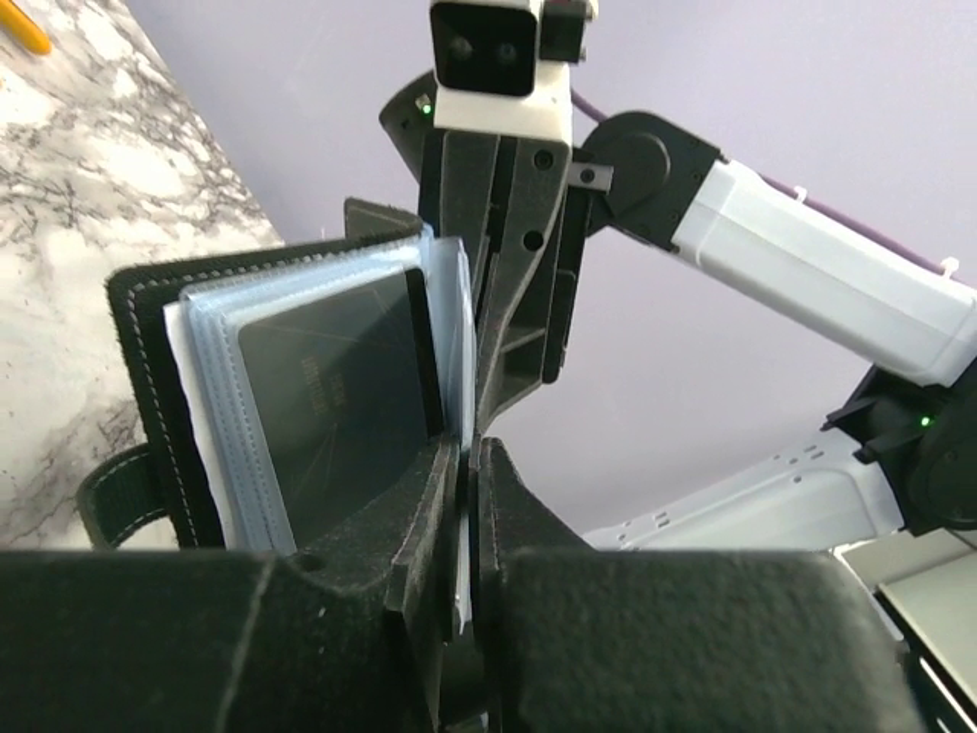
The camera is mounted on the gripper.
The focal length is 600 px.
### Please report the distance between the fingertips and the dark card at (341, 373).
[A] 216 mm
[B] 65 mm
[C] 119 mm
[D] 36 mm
D

